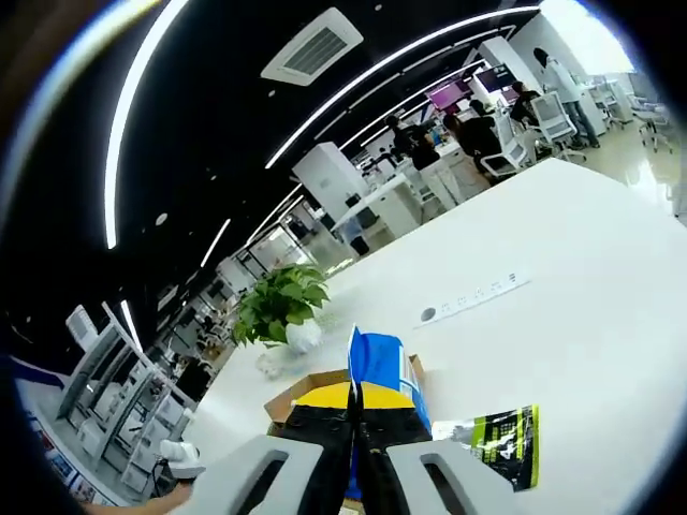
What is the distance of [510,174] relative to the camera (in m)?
1.859

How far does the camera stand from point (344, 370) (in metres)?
0.460

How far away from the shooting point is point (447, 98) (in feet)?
6.886

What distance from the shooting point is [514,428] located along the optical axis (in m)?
0.186

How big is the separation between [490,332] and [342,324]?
1.654 feet

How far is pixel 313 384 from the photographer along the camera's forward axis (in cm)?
51.7

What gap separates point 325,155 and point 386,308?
17.787ft

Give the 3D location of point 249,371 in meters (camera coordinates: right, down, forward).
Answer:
(-0.530, 0.485, 1.005)

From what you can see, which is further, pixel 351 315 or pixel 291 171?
pixel 291 171

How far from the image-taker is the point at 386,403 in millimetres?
84

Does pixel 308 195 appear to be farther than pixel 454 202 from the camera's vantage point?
Yes

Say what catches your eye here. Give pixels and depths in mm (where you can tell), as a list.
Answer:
- box [307,388]
- green-and-black packet [496,435]: 198 mm

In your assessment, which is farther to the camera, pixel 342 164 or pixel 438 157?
pixel 342 164

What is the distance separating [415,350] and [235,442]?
0.684m

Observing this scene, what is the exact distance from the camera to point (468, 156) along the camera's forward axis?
2.271 meters

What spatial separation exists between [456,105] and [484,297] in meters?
3.110

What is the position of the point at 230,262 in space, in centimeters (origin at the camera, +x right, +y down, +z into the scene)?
(-334.4, -40.1, 553.8)

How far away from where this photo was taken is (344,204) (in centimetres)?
552.9
